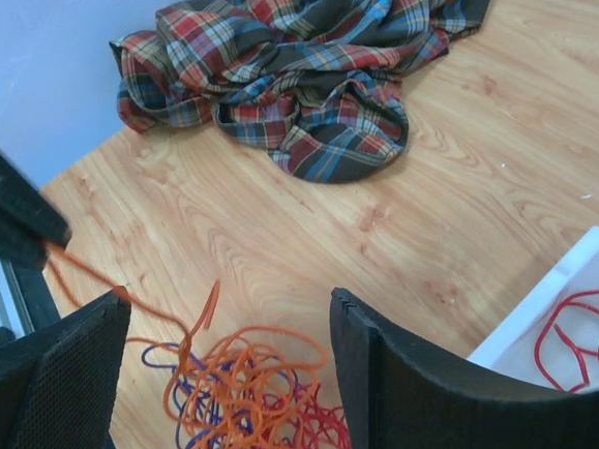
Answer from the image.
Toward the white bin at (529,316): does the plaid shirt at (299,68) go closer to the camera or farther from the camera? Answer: Closer.
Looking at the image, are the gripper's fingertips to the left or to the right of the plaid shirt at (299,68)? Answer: Left.
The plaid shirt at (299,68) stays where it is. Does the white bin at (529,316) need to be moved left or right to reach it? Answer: Left.
